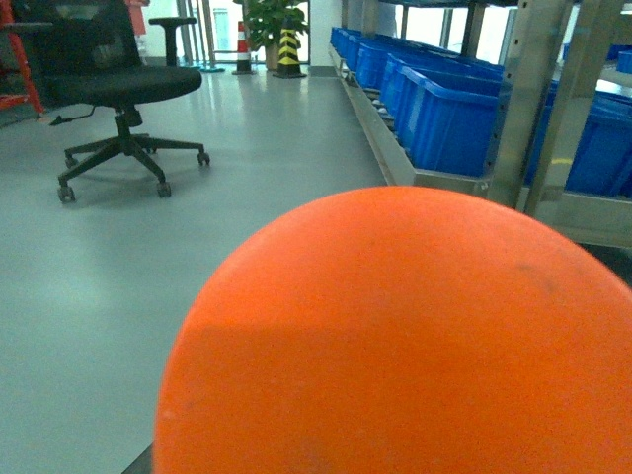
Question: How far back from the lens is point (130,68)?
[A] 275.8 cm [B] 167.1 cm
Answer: B

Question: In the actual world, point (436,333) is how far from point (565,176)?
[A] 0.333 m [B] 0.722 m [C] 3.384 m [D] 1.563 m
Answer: B

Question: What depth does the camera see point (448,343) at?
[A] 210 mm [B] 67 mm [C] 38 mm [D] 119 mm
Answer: B

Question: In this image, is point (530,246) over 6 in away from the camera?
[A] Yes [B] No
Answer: B

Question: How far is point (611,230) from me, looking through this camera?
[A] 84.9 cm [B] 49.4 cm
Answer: A

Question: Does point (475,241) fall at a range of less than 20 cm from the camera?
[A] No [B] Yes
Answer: B

